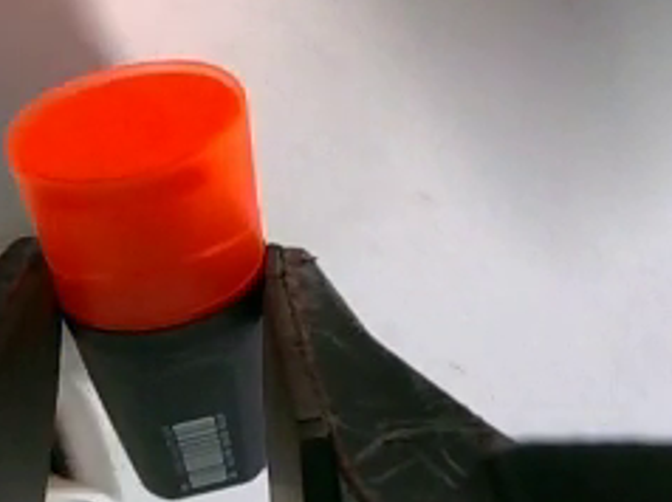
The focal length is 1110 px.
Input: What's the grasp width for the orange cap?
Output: Approx. 1.0 inches.
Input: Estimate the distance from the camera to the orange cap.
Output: Approx. 4.8 inches.
